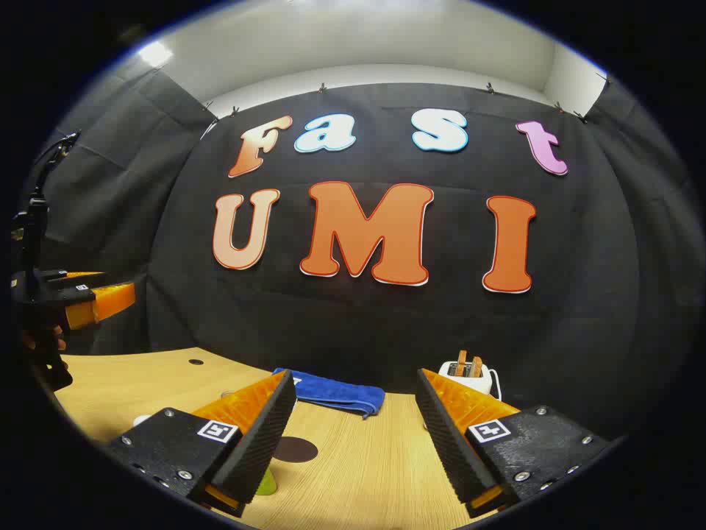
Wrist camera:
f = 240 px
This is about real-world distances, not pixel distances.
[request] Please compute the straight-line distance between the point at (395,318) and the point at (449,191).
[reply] About 36.9 cm apart.
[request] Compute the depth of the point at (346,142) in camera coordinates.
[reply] Looks like 61.5 cm.
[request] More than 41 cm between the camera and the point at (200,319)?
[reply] Yes.
